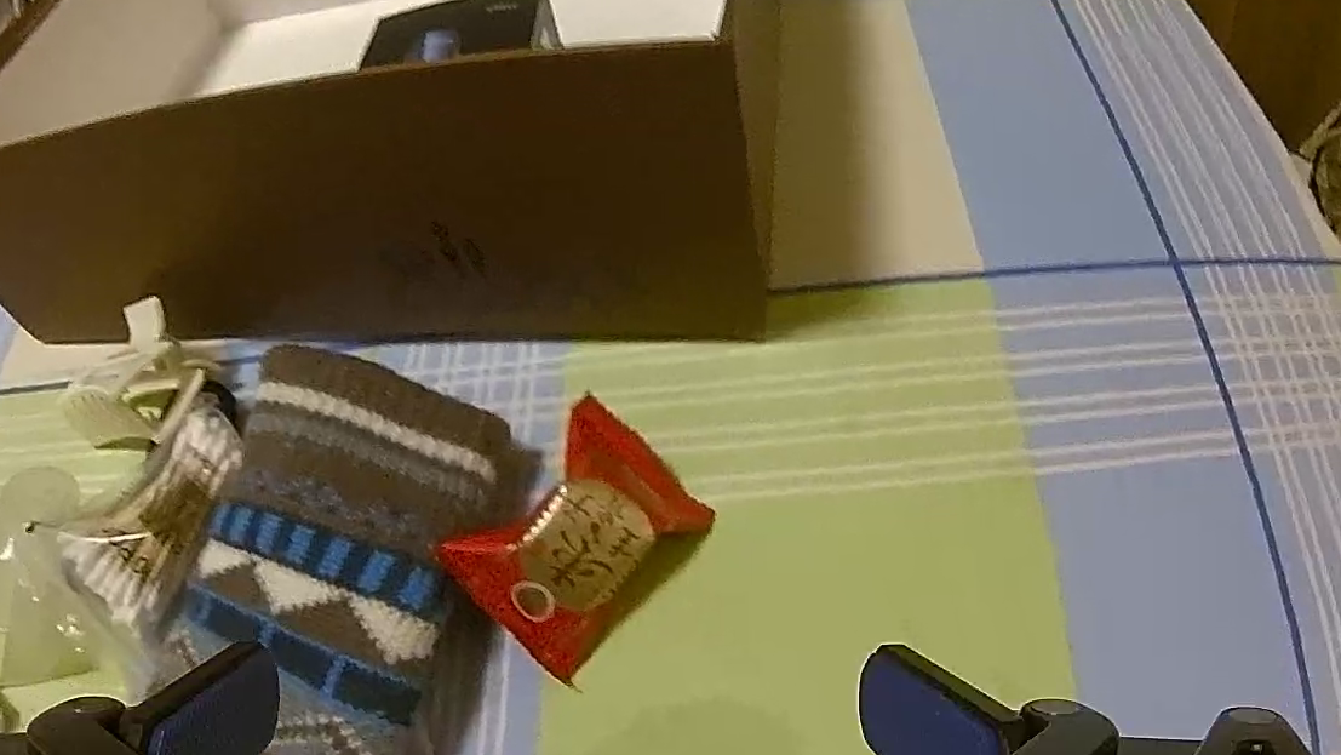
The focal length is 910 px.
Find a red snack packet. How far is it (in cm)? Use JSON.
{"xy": [548, 578], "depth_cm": 23.9}
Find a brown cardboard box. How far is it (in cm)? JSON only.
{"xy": [184, 135], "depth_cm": 24.7}
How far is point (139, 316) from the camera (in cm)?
32.5
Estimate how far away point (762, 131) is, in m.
0.262
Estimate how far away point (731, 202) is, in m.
0.239
